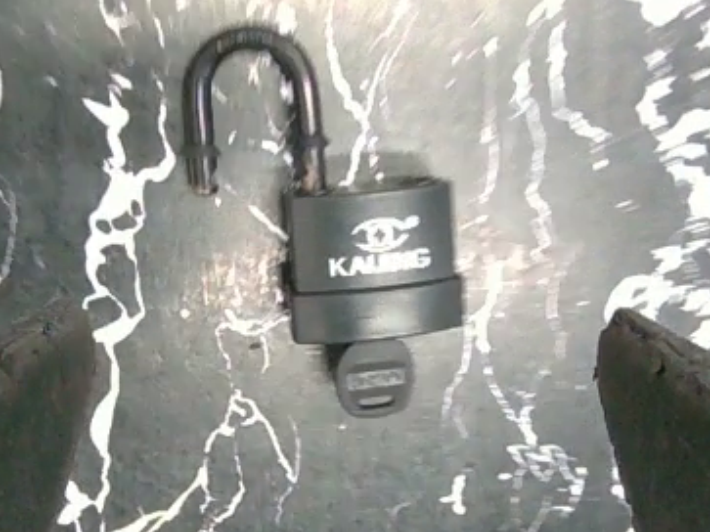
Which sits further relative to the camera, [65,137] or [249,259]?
[249,259]

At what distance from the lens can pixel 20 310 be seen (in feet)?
0.90

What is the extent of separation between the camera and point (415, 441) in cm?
31.5

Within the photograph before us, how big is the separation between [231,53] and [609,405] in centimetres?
17.1

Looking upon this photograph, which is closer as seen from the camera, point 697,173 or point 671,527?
point 671,527

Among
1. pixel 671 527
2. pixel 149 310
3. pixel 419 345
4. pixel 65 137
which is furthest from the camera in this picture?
pixel 419 345

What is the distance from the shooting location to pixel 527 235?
302 millimetres

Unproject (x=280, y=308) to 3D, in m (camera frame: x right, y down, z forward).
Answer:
(-0.025, 0.014, 0.291)

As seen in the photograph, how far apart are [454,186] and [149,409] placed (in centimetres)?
12.9

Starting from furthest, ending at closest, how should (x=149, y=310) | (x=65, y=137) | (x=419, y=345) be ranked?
(x=419, y=345) > (x=149, y=310) > (x=65, y=137)

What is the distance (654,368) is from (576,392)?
0.20 meters

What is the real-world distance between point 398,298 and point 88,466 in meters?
0.12

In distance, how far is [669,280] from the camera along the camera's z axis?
317mm

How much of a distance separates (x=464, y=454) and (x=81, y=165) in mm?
172

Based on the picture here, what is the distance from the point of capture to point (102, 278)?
0.907ft

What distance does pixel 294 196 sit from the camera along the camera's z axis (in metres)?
0.27

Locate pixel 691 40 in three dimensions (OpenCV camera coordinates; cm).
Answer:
(11.9, -8.0, 29.4)

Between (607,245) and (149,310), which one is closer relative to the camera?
(149,310)

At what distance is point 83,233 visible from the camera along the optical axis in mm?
271

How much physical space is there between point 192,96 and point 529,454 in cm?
18.2

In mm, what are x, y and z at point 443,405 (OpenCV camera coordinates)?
(32, 51, 313)

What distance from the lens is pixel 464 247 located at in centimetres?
29.8

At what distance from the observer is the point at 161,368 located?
0.947 feet
